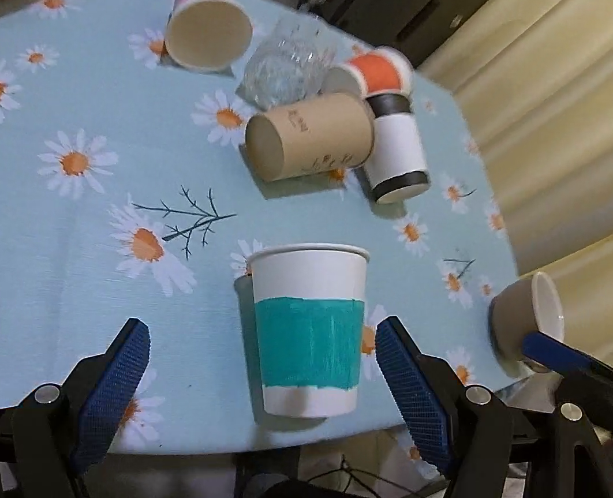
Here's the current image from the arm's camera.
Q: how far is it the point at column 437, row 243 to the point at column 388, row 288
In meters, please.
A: 0.106m
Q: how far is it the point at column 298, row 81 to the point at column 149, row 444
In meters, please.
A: 0.289m
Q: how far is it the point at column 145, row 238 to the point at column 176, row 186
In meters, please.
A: 0.046m
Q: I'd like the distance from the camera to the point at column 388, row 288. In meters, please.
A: 0.305m
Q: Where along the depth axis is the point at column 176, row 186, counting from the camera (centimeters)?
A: 23.1cm
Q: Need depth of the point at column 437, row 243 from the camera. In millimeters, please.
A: 372mm
